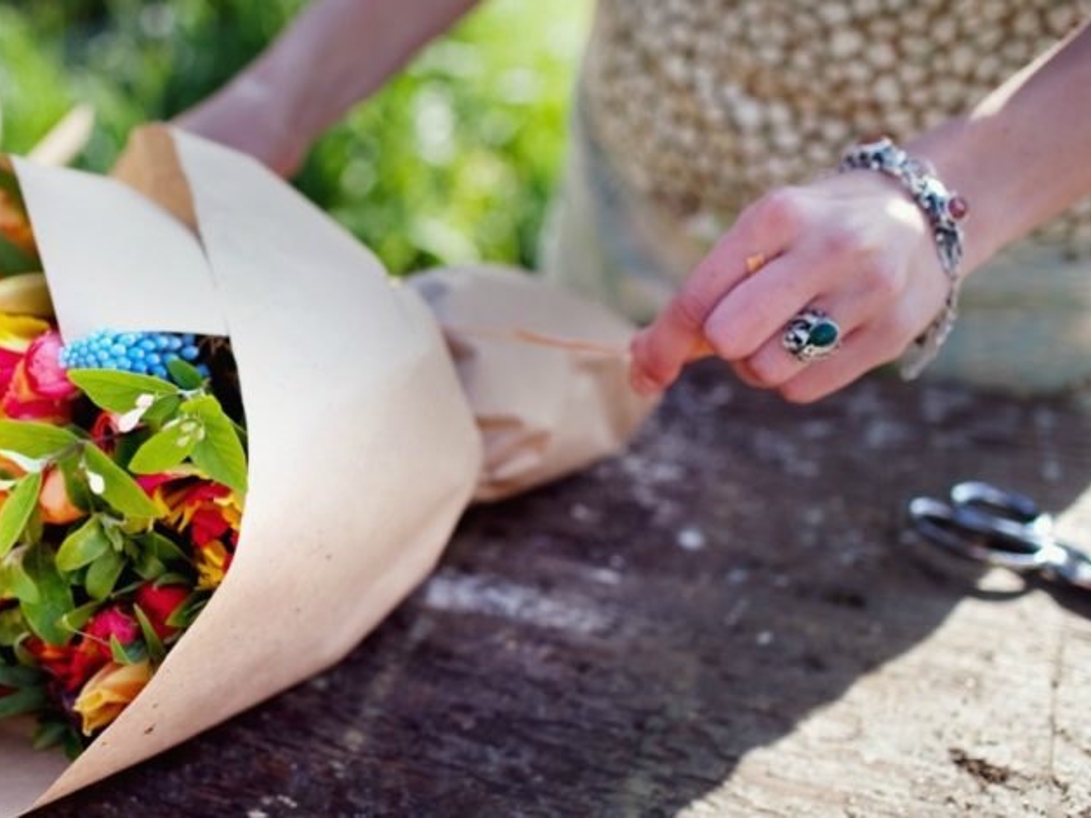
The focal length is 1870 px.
nearer the camera? the scissor handle at x=982, y=534 or the silver bracelet at x=942, y=224
Answer in JSON.
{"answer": "silver bracelet"}
Checking: how far is pixel x=1050, y=610 from the scissor handle at x=982, y=534 in cm? Answer in JSON.
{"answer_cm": 4.6}
Report the depth difference of pixel x=704, y=440 with respect to the blue muscari flower at x=131, y=353. [cm] Answer in JSON.
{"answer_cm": 21.8}
Where along the depth axis is pixel x=139, y=589, counting from the camera in cm? Answer in JSON.
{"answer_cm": 65.7}
Give me the depth of pixel x=973, y=509. [cm] Answer in JSON.
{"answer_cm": 80.1}
